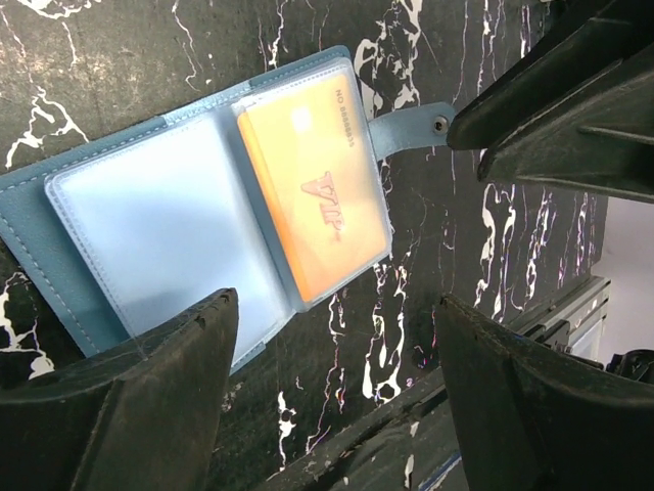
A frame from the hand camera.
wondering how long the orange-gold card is Probably 0.087 m.
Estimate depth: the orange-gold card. The orange-gold card sits about 0.177 m away.
